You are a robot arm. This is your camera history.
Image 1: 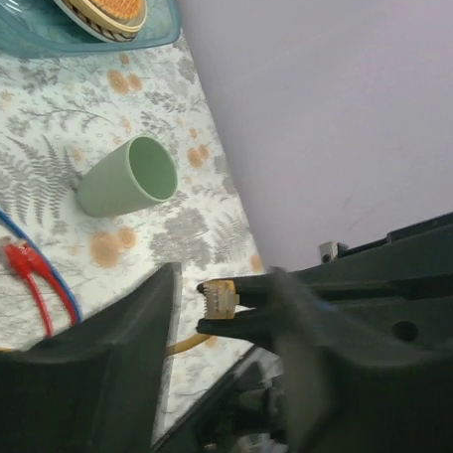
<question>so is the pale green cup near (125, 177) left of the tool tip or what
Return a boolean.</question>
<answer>True</answer>
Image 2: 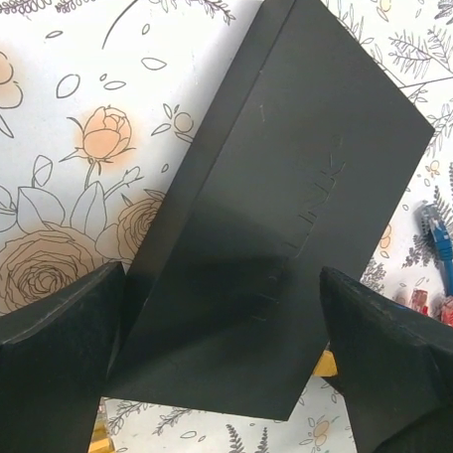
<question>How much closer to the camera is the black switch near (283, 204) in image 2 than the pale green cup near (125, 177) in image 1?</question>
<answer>247 mm</answer>
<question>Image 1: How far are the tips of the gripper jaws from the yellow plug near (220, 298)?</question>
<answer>12 mm</answer>
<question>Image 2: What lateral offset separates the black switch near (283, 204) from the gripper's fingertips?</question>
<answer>Right by 23 mm</answer>
